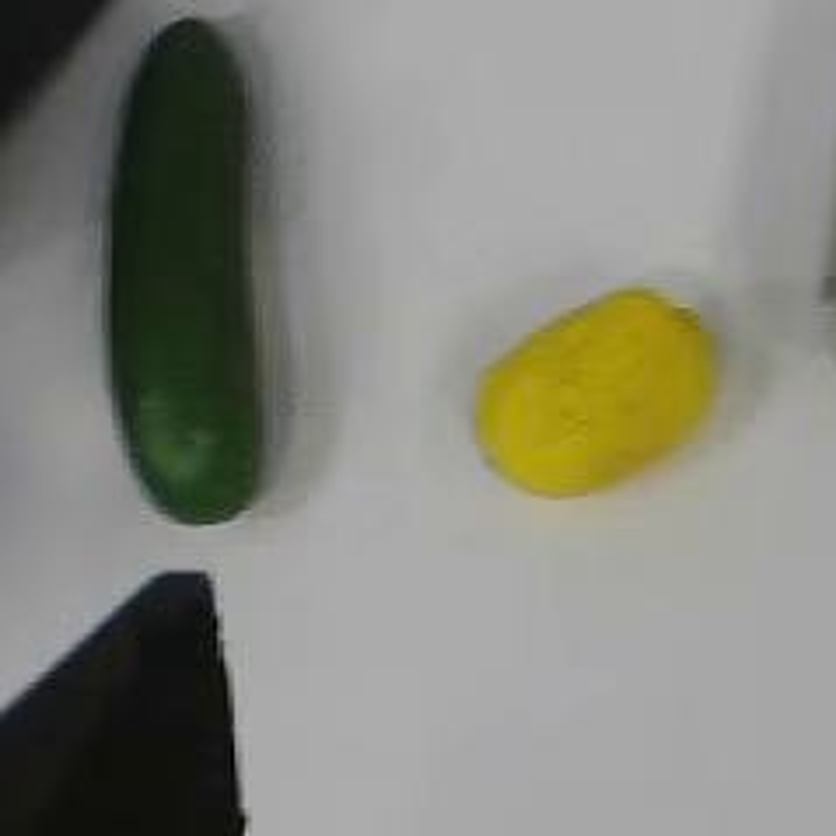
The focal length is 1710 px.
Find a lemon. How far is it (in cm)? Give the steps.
Pixel: (599, 393)
Endpoints: (483, 455), (721, 336)
Size in pixels = sqrt((721 - 483)^2 + (455 - 336)^2) = 266 px
Actual size ≈ 7.2 cm
Depth = focal length * actual size / size in pixels = 1710 * 7.2 / 266 = 46.3 cm
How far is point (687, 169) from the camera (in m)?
0.519
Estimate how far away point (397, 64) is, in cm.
55.4
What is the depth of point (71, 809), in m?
0.088
